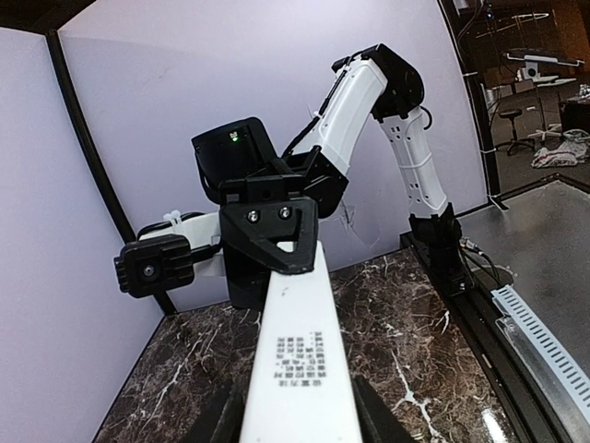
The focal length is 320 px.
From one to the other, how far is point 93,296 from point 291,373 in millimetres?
754

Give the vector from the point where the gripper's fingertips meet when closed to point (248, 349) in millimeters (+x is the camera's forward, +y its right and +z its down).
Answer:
(513, -81, 202)

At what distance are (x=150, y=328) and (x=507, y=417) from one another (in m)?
0.869

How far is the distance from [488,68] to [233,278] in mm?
795

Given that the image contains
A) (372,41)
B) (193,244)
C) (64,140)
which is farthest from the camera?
(64,140)

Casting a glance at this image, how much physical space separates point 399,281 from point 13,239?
0.812 metres

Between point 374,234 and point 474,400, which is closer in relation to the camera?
point 474,400

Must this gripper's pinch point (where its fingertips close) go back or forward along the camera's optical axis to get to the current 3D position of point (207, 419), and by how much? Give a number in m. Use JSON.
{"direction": "back", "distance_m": 0.026}

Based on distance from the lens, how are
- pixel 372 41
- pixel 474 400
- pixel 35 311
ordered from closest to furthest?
pixel 474 400 < pixel 35 311 < pixel 372 41

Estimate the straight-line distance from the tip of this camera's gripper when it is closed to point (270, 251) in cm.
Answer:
8.1

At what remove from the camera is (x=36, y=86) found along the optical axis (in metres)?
0.596

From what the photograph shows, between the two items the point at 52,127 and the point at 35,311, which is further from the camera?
the point at 52,127

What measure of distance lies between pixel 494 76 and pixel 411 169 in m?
0.447

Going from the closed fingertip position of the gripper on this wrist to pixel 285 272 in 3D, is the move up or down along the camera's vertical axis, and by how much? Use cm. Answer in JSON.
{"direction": "up", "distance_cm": 3.0}

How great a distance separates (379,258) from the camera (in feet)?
2.455

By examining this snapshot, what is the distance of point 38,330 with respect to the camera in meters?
0.467

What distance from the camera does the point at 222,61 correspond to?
68.3cm

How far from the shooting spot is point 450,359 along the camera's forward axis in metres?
0.400

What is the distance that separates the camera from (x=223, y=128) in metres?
0.277

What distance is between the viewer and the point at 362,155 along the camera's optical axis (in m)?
0.751

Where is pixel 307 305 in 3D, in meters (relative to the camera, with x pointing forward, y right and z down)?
(0.121, 0.008, 0.032)

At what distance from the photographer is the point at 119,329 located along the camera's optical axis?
69.9 cm

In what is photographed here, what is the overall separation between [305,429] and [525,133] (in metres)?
4.517

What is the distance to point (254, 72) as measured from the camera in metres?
0.690

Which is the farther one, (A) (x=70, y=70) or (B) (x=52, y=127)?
(A) (x=70, y=70)

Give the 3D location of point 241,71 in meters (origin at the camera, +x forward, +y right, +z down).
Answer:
(0.690, -0.108, -0.359)

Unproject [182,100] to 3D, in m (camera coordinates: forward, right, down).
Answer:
(0.723, -0.264, -0.307)
